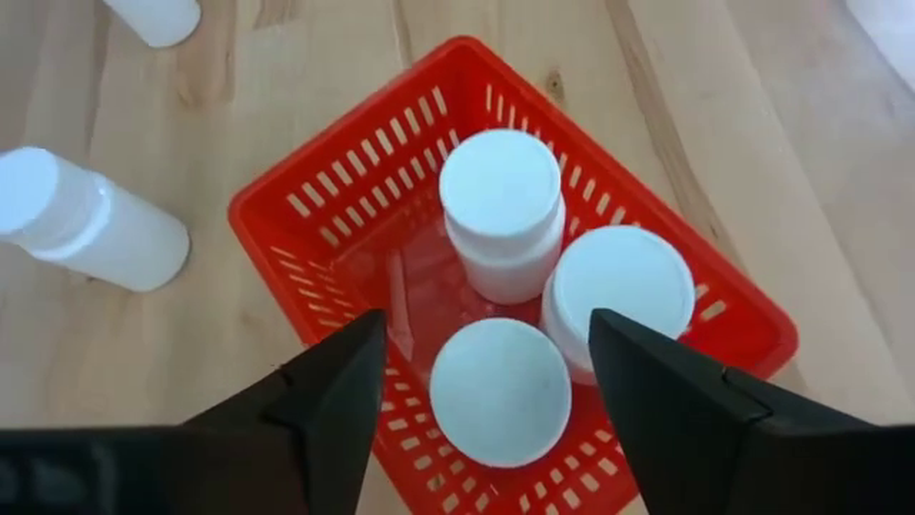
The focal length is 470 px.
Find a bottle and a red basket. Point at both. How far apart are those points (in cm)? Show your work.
Bottle: pixel (80, 223), depth: about 17.5 cm
Red basket: pixel (340, 205), depth: about 19.2 cm
Difference across the image: about 9.6 cm
Depth difference = 19.2 - 17.5 = 1.7 cm
Total distance = sqrt(difference across the image^2 + depth difference^2) = sqrt(9.6^2 + 1.7^2) = 9.7 cm
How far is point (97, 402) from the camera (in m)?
0.209
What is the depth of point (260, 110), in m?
0.253
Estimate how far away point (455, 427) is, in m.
0.115
